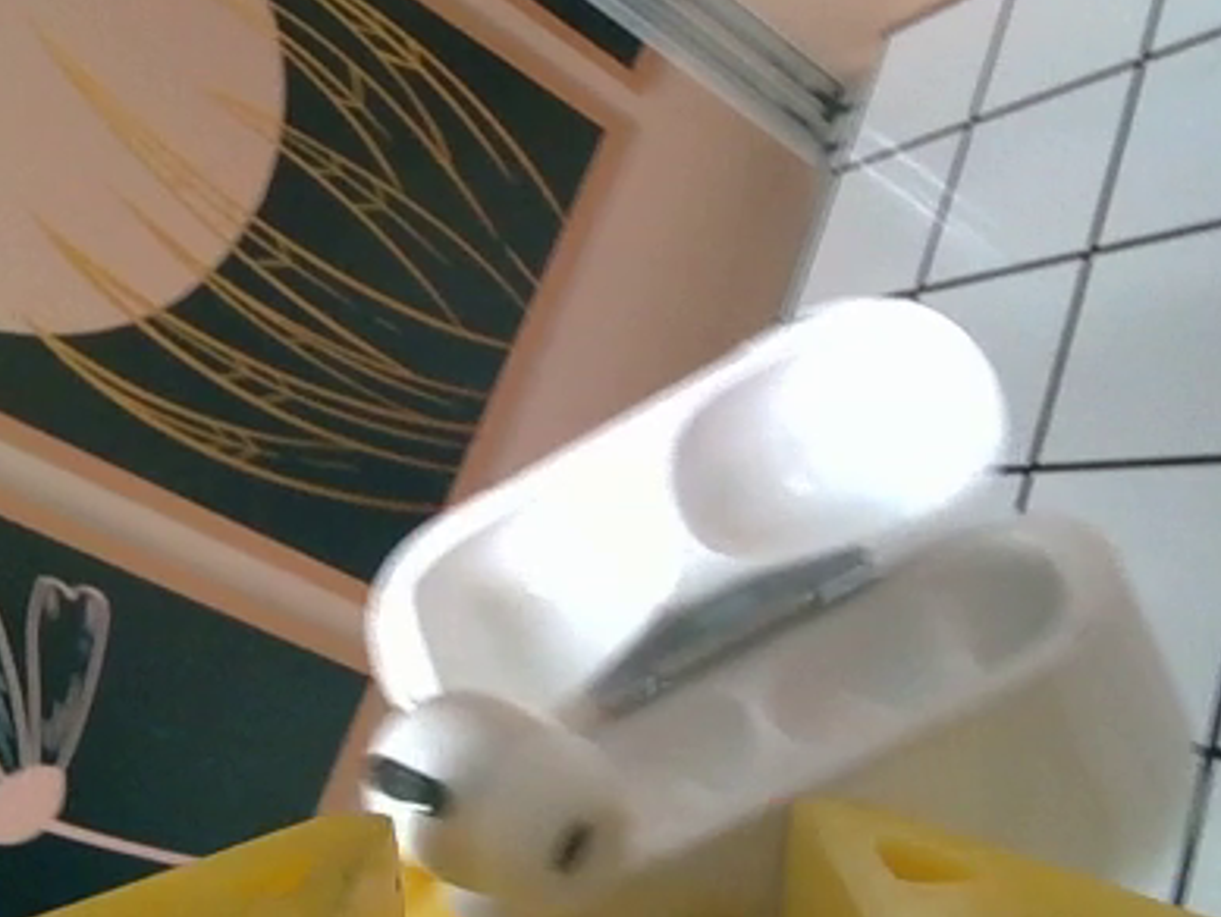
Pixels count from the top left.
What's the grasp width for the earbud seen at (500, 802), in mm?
13mm
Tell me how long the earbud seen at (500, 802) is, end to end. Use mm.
20mm
